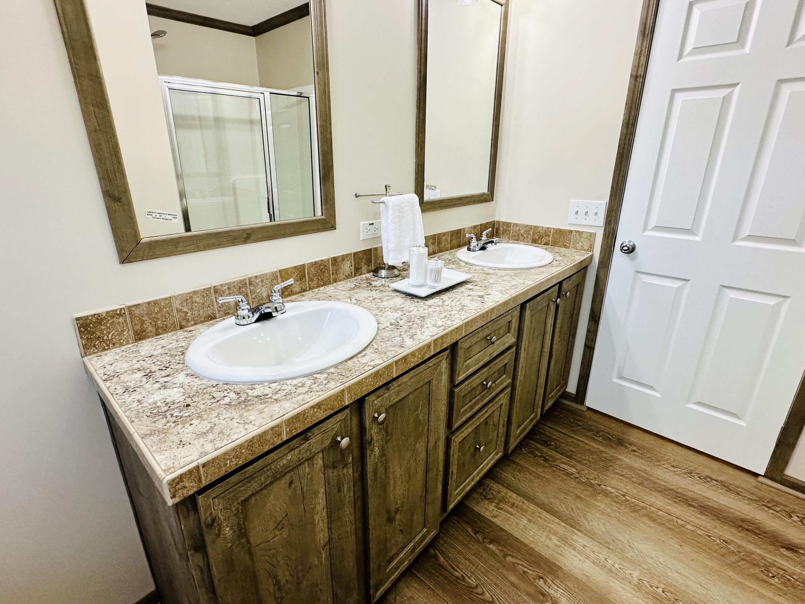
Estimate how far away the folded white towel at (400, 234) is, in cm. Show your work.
Endpoints: (393, 195), (399, 266)
True size ≈ 28.2 cm
Size in pixels = √((399 - 393)² + (266 - 195)²) = 71 px
Focal length ≈ 390 px
Distance = focal length · true size / size in pixels = 390 · 28.2 / 71 = 154.9 cm
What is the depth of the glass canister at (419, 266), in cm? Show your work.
Endpoints: (418, 245), (417, 286)
True size ≈ 15.1 cm
Size in pixels = √((418 - 417)² + (286 - 245)²) = 41 px
Distance = focal length · true size / size in pixels = 390 · 15.1 / 41 = 143.6 cm
